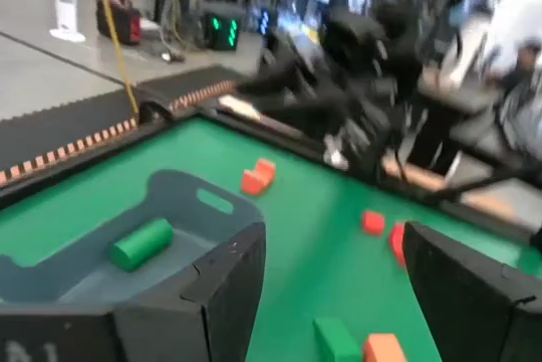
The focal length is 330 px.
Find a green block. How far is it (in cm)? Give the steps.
Position in the image: (140, 241)
Edges: (133, 231), (150, 257)
Span in pixels = √((150 − 133)² + (257 − 231)²) = 31 px
Physical span ≈ 3.3 cm
Depth = focal length × physical span ÷ span in pixels = 330 × 3.3 ÷ 31 = 35.1 cm
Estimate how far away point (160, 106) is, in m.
0.61
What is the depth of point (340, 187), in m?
0.62
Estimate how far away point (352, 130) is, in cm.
31.7
